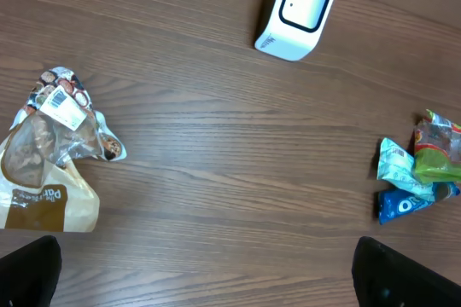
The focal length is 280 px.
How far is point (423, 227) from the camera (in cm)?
56.1
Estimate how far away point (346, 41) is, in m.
0.524
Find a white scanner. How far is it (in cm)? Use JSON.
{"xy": [293, 20], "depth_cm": 41.8}
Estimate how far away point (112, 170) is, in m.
0.409
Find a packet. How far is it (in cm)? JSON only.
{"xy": [32, 193], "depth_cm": 34.5}
